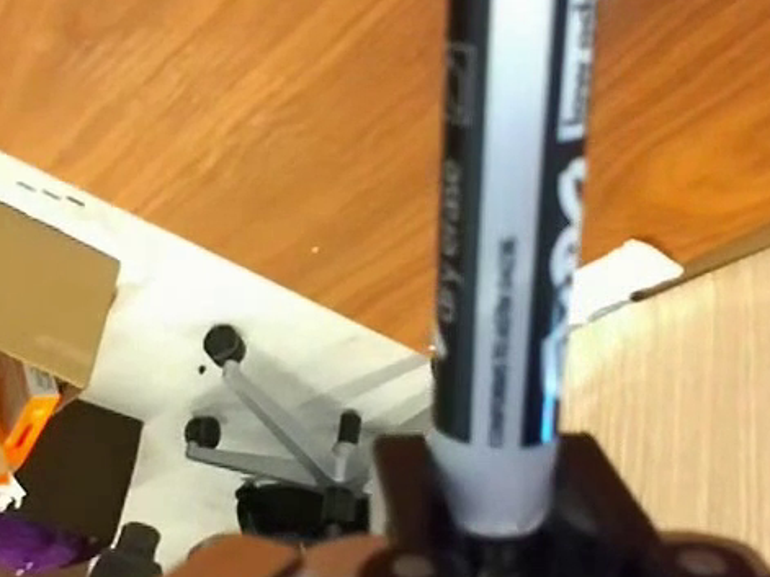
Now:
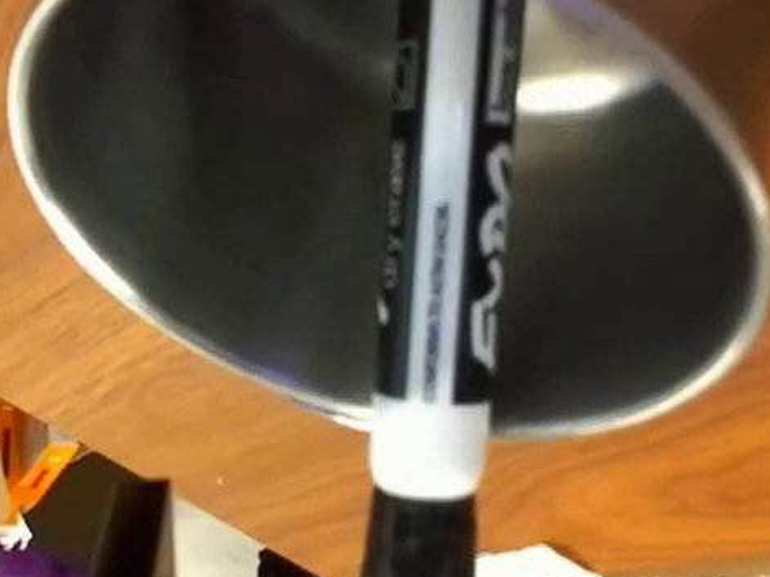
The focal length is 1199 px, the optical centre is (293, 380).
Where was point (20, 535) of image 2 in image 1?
[13, 494]
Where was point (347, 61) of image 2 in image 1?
out of view
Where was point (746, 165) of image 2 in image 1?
out of view
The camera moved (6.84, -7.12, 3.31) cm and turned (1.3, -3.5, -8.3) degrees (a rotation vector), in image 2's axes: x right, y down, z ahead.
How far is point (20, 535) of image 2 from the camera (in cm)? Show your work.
Same point in image 1: (13, 494)
Lens distortion: small
With the camera's turn undone = (13, 494) rotated by (-1.3, 3.5, 8.3) degrees = (73, 484)
Shift in x = 73 - 20 = 53 px
Pixels from centre = 73 - 293 = -220 px
Depth = (focal length * move right - pixels from centre * move ahead) / shift = (1199 * 6.84 - (-220) * 3.31) / 53 = (8201.16 - (-728.2)) / 53 = 8929.36 / 53 = 168.5 cm
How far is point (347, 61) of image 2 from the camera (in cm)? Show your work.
Same point in image 1: out of view, so can't triangulate
Estimated depth ≈ 21.8 cm
